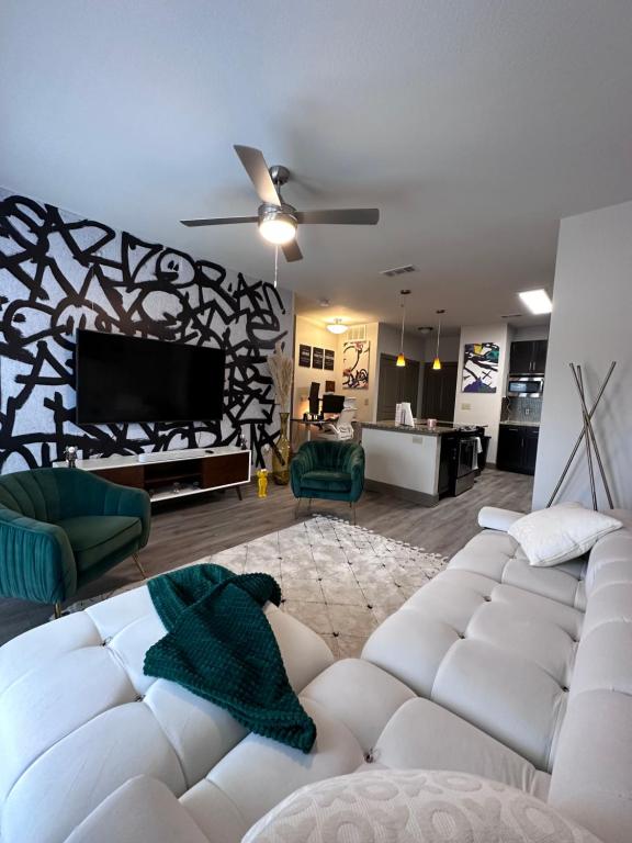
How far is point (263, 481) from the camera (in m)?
4.469
